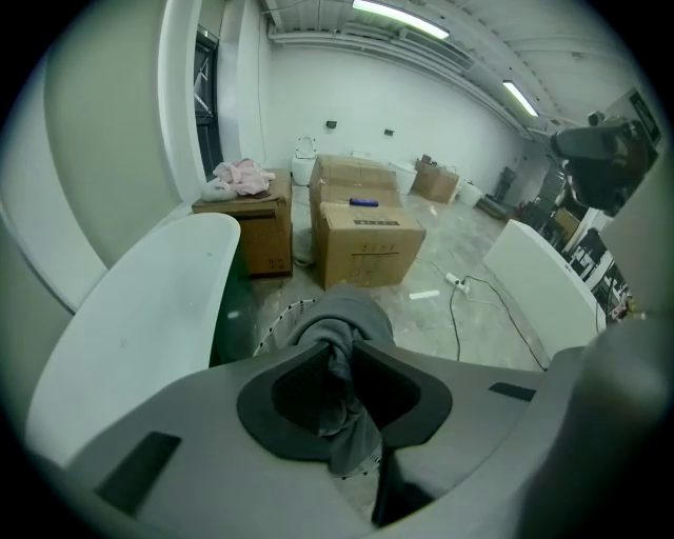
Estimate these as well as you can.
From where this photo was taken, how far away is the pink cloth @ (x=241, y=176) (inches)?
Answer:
28.0
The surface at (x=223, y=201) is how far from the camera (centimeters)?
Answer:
66.6
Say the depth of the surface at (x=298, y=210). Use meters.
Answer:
1.903
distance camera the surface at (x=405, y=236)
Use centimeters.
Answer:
81.5
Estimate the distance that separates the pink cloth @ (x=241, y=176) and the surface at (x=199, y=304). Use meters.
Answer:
0.728
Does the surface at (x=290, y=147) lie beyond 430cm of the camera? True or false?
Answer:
False.
